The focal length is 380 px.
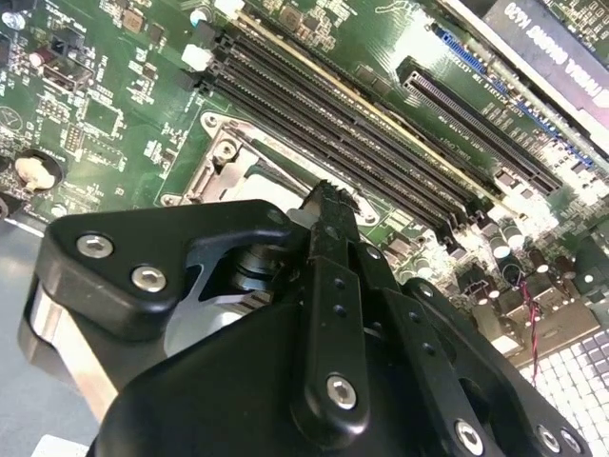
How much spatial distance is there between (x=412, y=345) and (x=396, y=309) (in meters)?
0.01

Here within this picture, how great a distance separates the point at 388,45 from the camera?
0.15 m

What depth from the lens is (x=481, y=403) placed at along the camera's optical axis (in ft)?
0.29

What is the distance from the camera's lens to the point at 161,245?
0.260 feet

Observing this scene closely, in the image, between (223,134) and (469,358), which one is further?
(223,134)

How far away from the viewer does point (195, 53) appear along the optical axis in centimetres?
14.0

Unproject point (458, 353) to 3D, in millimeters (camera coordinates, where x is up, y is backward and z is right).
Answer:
(-33, -98, 41)

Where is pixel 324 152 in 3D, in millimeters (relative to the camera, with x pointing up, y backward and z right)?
(35, -177, 10)

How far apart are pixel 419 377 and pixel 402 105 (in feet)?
0.40

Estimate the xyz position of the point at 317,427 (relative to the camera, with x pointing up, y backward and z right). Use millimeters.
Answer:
(-31, -58, 2)

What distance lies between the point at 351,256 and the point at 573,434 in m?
0.07

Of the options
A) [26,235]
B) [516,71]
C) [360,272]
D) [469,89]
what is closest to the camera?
[516,71]

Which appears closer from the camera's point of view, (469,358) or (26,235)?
(469,358)

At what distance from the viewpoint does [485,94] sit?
15.6 cm

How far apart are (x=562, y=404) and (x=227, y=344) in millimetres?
197

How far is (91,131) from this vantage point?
18.4 centimetres

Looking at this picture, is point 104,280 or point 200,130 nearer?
point 104,280

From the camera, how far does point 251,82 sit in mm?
158

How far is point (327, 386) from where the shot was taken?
63 mm

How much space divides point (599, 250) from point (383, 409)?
183 mm

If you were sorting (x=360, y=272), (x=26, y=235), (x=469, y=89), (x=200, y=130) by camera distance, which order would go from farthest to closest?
(x=26, y=235), (x=200, y=130), (x=469, y=89), (x=360, y=272)

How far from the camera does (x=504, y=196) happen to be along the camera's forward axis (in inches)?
6.57
